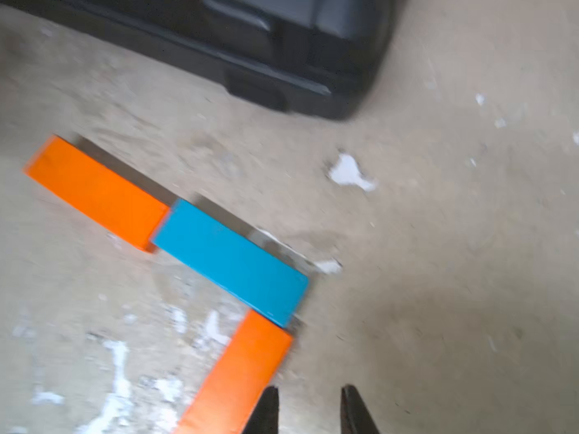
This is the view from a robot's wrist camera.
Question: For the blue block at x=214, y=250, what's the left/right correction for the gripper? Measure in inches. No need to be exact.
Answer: Left 2 in

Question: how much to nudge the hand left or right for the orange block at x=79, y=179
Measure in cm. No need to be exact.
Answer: Left 14 cm

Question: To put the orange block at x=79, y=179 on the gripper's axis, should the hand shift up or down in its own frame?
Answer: Up

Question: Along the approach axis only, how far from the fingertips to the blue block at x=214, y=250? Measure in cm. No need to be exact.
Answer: 8 cm

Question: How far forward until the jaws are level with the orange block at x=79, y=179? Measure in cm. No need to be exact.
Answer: 10 cm

